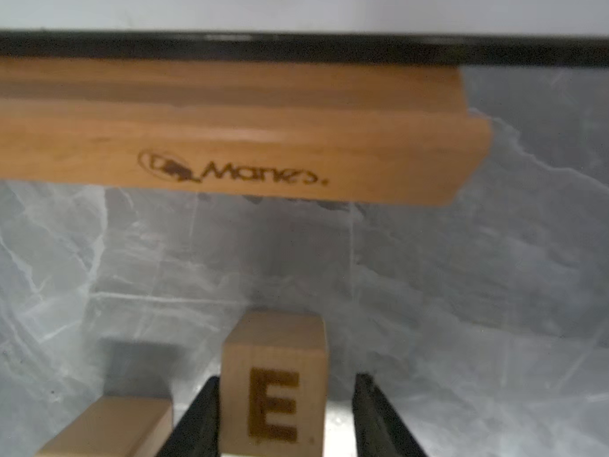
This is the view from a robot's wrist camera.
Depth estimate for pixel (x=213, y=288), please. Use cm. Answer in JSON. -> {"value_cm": 11.1}
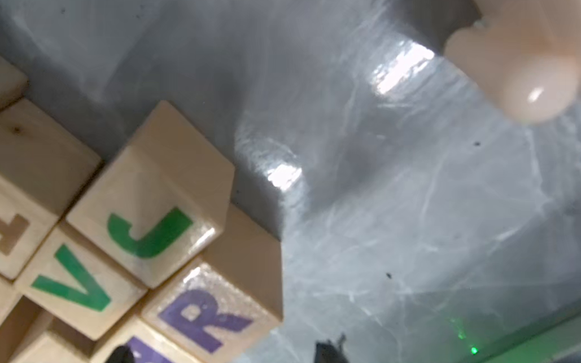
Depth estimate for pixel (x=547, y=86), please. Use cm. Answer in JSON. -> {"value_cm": 7.4}
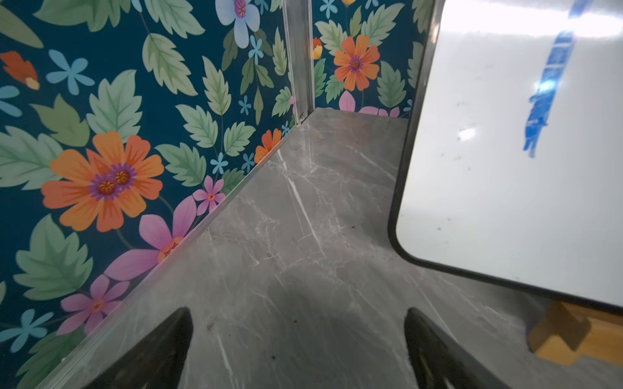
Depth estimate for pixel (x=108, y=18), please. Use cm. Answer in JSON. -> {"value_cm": 18.8}
